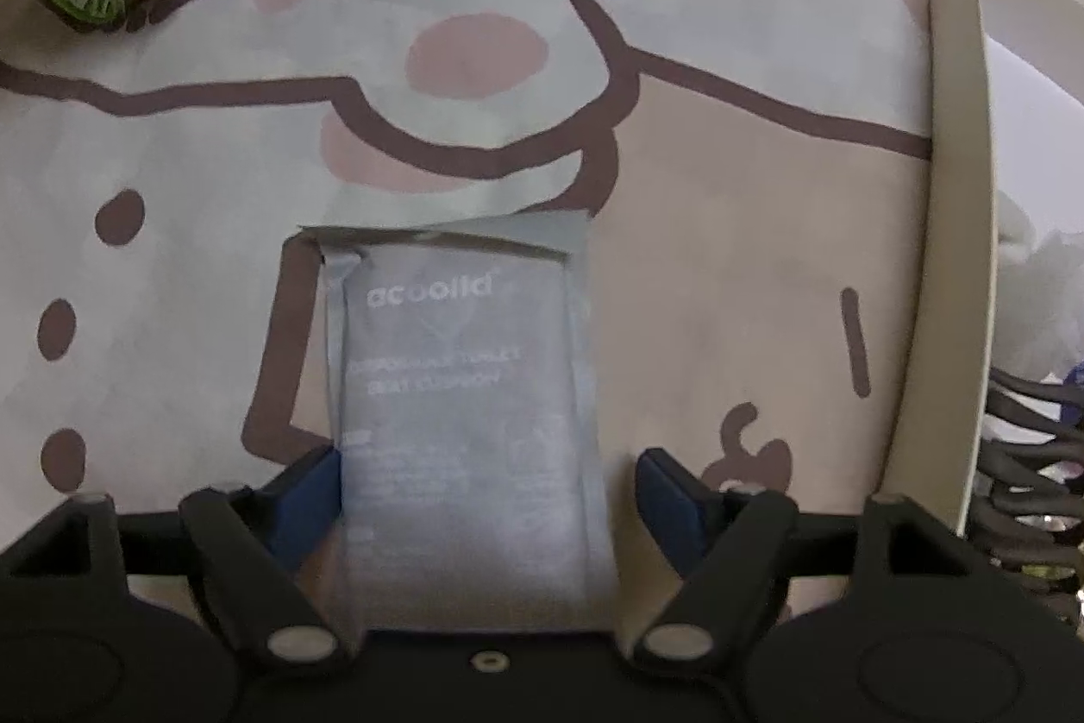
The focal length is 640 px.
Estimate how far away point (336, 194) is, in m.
0.191
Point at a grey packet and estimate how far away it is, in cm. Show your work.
Position in the image: (470, 411)
Edge pixels: (333, 439), (595, 420)
Span in the image = √((595 - 333)² + (439 - 420)²) = 263 px
Real span ≈ 6.9 cm
Distance from the camera = focal length × real span / span in the image = 640 × 6.9 / 263 = 16.8 cm
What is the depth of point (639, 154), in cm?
20.2
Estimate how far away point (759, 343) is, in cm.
18.3
